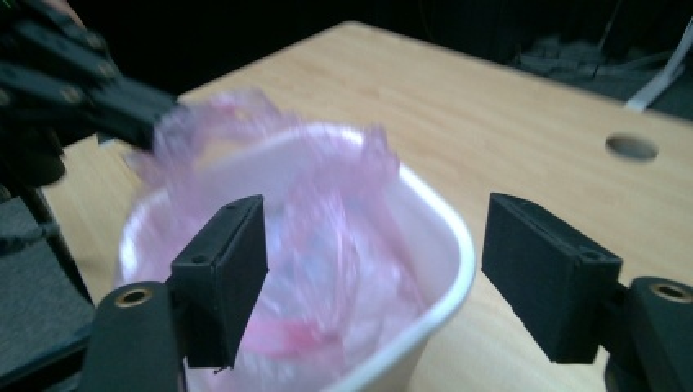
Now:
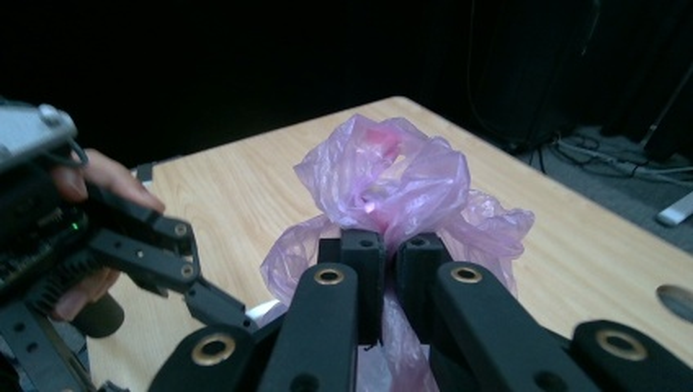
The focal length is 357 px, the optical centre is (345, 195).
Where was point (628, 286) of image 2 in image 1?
[581, 143]
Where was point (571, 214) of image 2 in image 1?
[525, 94]
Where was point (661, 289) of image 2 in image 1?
[611, 141]
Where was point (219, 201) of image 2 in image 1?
hidden
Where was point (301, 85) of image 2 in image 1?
[252, 40]
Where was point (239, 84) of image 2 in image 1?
[187, 47]
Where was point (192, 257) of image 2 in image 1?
moved
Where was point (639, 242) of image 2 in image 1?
[590, 106]
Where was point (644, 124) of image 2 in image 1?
[601, 24]
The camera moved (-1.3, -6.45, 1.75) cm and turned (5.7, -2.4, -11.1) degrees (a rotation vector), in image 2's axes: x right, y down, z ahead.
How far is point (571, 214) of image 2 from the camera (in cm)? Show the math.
Match in image 1: (525, 94)
Lens distortion: small
Corrected for the turn = (525, 94) rotated by (-5.7, 2.4, 11.1) degrees = (554, 167)
Parallax in y = 167 − 214 = -47 px
Pixels from centre = 167 − 195 = -28 px
Depth = (focal length × move down − pixels from centre × move ahead) ÷ parallax = (357 × (-6.45) − (-28) × 1.75) ÷ (-47) = (-2302.65 − (-49)) ÷ (-47) = -2253.65 ÷ (-47) = 48.0 cm
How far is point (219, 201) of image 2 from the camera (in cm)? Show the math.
Match in image 1: hidden, so can't triangulate
Depth ≈ 47.3 cm
